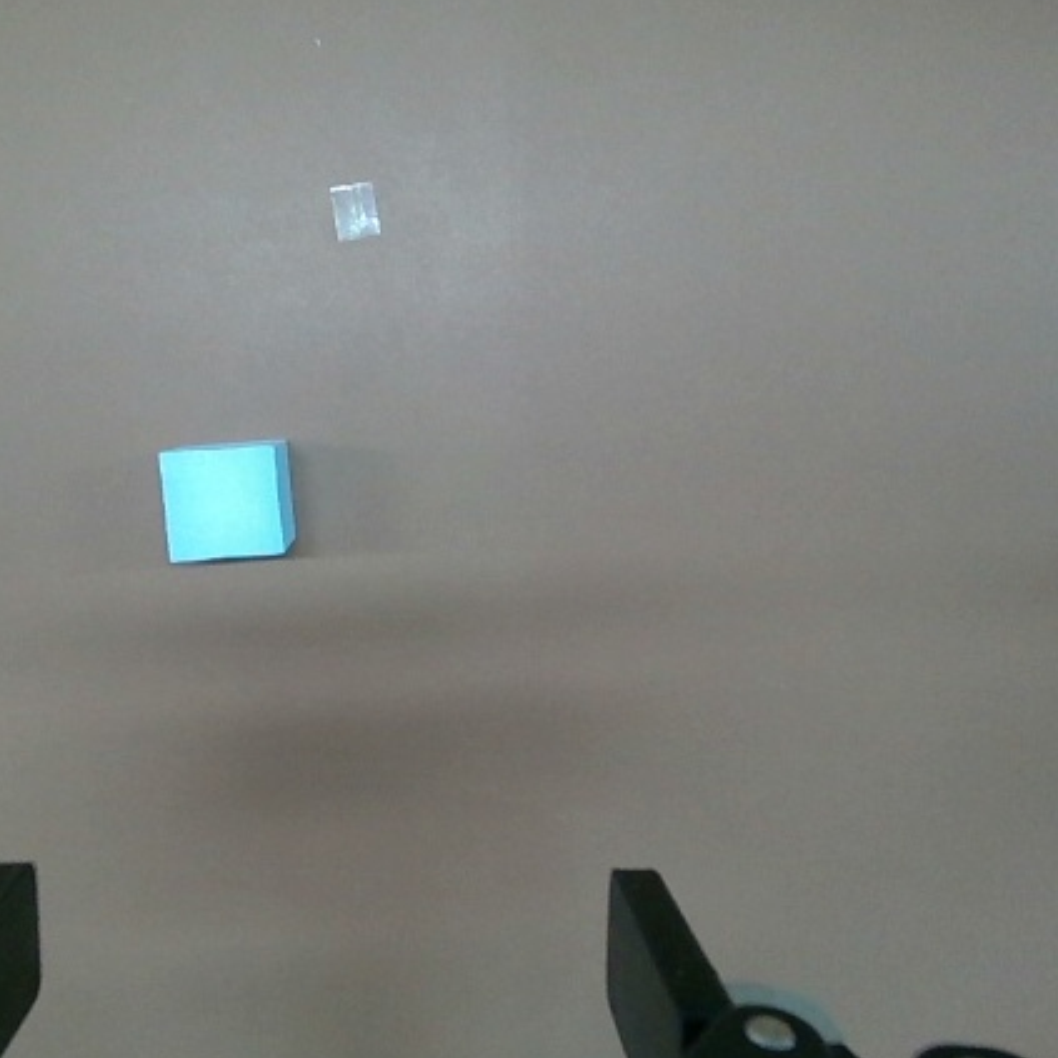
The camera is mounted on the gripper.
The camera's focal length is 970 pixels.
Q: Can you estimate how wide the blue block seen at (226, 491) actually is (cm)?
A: 7.1 centimeters
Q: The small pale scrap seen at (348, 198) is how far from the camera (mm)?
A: 561 millimeters
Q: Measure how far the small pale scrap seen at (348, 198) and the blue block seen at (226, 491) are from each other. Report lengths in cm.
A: 18.4 centimeters
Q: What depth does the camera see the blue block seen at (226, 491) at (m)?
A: 0.544 meters
